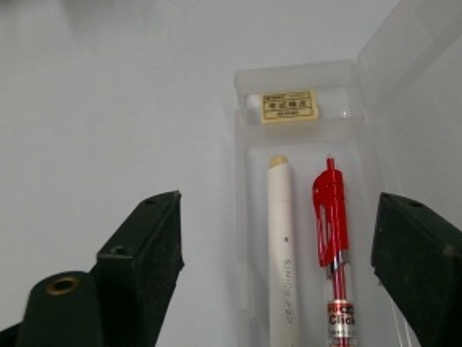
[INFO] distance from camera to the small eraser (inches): 8.1
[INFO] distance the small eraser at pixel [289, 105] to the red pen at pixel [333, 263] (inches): 3.7
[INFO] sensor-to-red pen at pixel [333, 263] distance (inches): 6.4
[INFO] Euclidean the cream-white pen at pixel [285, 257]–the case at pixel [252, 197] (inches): 1.6
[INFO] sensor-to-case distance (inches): 7.6
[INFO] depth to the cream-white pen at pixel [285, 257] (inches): 6.6
